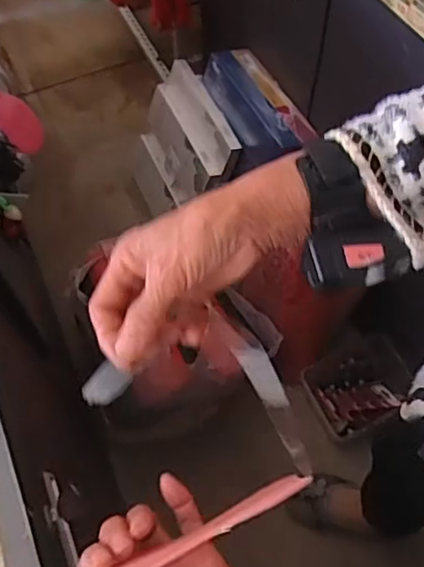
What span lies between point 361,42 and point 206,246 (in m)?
0.613

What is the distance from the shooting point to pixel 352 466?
1.148 metres

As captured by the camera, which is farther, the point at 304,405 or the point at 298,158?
the point at 304,405

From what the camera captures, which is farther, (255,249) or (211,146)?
(211,146)

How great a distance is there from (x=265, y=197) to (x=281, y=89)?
31.89 inches

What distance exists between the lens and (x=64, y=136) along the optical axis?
1.502 m

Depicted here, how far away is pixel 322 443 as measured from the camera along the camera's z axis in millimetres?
1148

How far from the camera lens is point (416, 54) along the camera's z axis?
0.702 meters

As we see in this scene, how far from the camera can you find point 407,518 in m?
1.027

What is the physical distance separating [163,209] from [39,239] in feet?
1.066

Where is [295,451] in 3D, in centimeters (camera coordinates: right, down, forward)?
(15.8, 30.5, 115.0)

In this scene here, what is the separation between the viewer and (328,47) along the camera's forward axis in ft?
2.927

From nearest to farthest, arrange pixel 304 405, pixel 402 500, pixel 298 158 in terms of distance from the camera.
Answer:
pixel 298 158
pixel 402 500
pixel 304 405

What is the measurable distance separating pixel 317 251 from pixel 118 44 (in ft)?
5.465

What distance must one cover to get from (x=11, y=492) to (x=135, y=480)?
64.8 centimetres

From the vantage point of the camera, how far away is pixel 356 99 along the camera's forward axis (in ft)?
2.865

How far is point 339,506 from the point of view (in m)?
1.111

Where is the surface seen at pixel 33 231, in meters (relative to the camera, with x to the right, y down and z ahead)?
(-0.426, -0.130, 1.399)

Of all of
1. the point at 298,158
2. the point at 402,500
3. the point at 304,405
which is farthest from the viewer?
the point at 304,405

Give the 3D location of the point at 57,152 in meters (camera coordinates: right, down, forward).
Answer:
(-0.398, -0.339, 1.475)

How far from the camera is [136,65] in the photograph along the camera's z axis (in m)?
1.612

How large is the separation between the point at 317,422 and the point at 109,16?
1.366 meters
